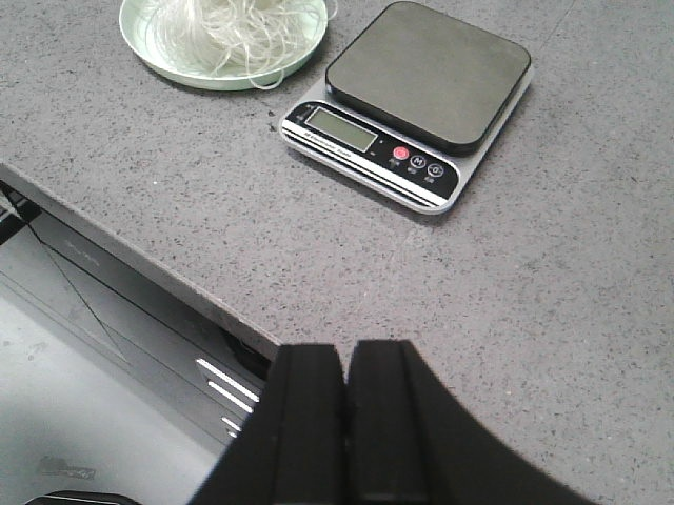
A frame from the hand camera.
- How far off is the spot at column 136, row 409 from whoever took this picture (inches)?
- about 43.4 inches
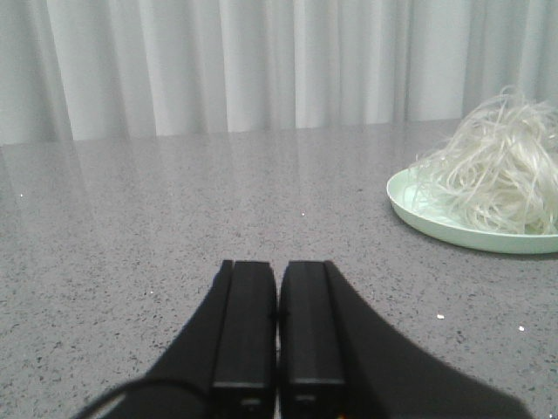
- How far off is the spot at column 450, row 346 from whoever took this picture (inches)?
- about 9.4 inches
